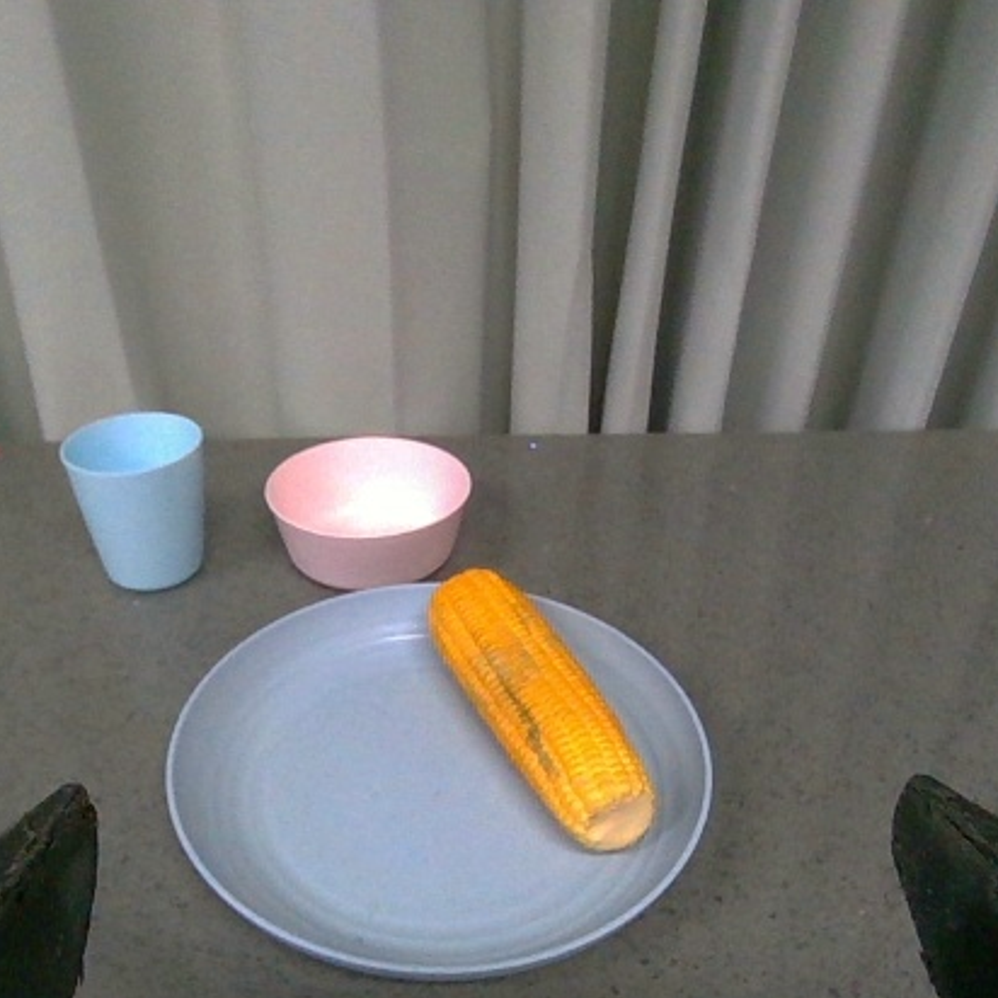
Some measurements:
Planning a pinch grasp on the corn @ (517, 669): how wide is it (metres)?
It measures about 0.046 metres.

